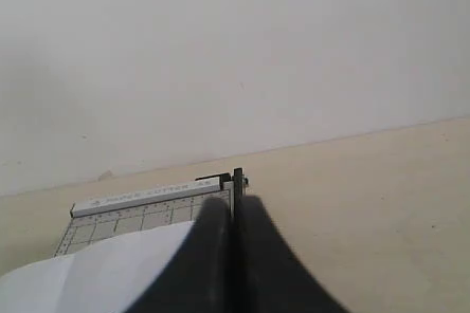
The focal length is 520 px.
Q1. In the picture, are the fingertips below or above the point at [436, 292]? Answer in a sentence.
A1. The fingertips appear above the point at [436, 292] in the picture.

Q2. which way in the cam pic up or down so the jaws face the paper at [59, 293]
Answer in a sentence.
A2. Going by the hand-eye camera, the hand must shift toward the paper down.

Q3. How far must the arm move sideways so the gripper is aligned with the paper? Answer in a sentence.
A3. Compared with the fingertips, the paper sits off to the side by 14.4 centimeters left.

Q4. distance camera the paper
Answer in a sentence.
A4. In camera coordinates, the paper has a depth of 45.0 centimeters.

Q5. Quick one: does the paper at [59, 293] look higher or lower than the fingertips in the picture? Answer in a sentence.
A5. In the picture, the paper at [59, 293] appears lower than the fingertips.

